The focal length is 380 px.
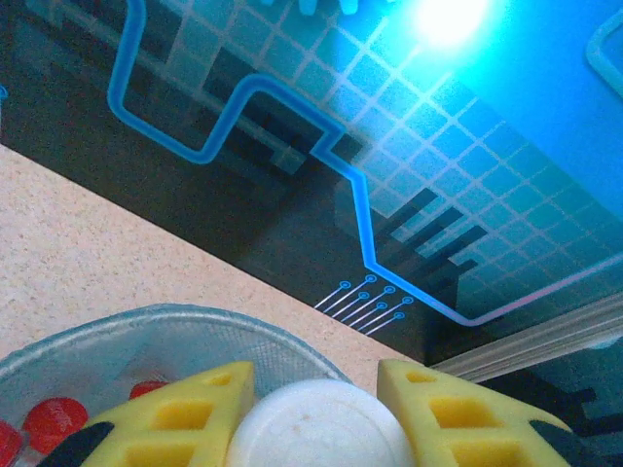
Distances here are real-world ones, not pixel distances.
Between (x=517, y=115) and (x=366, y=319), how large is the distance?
0.39 m

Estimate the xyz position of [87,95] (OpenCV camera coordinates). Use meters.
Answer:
(-0.253, -0.159, 0.423)

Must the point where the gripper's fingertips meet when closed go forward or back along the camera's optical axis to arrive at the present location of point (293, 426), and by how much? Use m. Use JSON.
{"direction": "back", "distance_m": 0.030}

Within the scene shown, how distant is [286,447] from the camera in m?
0.06

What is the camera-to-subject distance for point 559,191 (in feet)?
1.35

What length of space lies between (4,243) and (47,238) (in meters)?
0.04

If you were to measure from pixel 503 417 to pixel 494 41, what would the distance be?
34.9 cm

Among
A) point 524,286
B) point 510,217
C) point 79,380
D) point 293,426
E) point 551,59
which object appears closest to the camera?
point 293,426

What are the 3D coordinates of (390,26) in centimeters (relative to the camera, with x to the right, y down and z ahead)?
(6.8, -18.3, 32.8)

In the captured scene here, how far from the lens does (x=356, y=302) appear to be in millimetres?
612

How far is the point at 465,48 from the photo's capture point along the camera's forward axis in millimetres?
330

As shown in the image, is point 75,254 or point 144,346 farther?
point 75,254

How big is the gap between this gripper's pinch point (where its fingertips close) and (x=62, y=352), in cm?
14.5

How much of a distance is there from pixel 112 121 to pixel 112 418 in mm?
460

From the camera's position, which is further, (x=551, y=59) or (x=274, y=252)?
(x=274, y=252)

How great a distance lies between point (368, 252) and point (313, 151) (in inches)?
6.76

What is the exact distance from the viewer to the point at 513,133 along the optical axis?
1.235 feet

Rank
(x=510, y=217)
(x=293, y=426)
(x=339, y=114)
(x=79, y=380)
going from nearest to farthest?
(x=293, y=426) < (x=79, y=380) < (x=339, y=114) < (x=510, y=217)

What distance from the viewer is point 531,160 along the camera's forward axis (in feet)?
1.29

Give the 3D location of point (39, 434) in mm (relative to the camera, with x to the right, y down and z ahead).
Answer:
(-145, 105, 201)

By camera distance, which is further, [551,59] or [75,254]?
[75,254]

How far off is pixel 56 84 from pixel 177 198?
0.18 metres

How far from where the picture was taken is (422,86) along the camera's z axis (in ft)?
1.18

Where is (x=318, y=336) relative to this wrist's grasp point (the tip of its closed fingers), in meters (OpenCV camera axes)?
(0.008, 0.125, 0.522)

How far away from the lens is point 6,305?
0.40 metres

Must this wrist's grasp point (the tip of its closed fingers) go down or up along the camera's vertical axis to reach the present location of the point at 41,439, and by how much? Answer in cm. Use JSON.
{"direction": "down", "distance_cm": 7.3}

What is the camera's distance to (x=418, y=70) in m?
0.35
